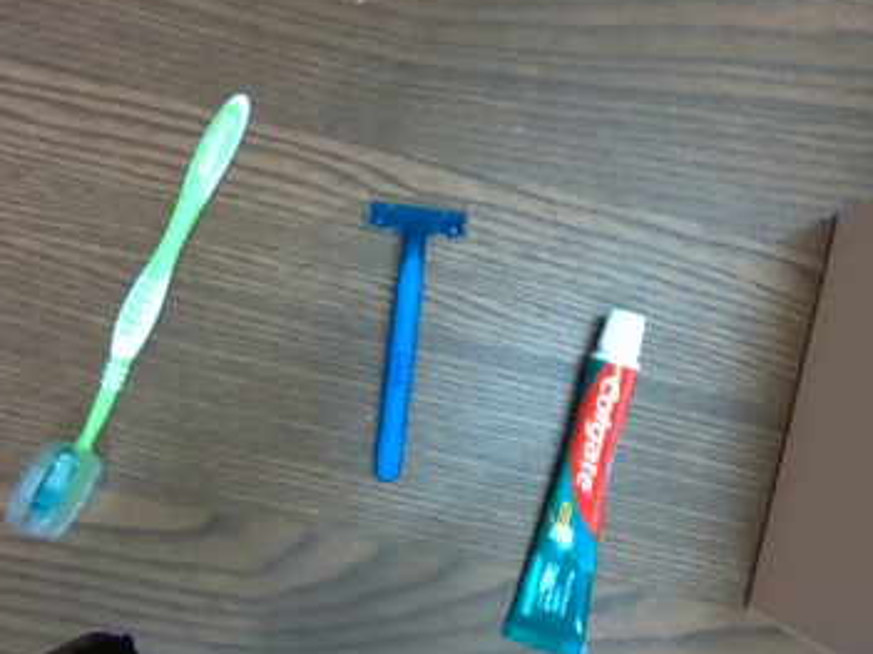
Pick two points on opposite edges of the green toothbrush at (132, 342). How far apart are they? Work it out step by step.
Physical size: about 17.5 cm
Edges: (32, 532), (243, 135)
Size in pixels = sqrt((243 - 32)^2 + (532 - 135)^2) = 450 px
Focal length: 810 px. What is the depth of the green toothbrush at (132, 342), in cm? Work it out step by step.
Depth = focal length * physical size / size in pixels = 810 * 17.5 / 450 = 31.5 cm
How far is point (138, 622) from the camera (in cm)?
31.9
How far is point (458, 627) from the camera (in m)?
0.338
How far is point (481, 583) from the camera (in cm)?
34.0
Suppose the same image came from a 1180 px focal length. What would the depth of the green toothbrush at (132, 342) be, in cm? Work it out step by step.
Depth = focal length * physical size / size in pixels = 1180 * 17.5 / 450 = 45.9 cm
